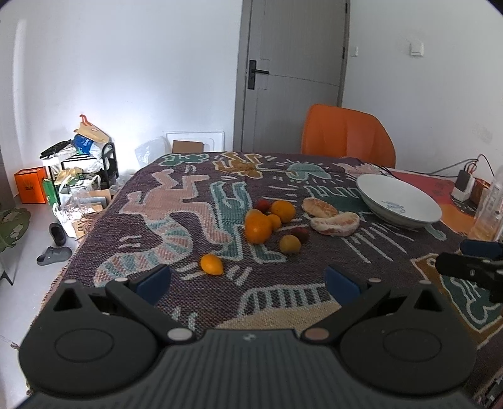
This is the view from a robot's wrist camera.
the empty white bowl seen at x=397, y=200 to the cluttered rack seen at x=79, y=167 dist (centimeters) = 204.2
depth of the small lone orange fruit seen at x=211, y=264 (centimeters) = 25.1
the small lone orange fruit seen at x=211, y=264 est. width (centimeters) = 2.7
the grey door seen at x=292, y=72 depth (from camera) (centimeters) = 155.5
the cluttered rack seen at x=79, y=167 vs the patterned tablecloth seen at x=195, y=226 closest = patterned tablecloth
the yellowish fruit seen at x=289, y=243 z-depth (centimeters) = 29.1
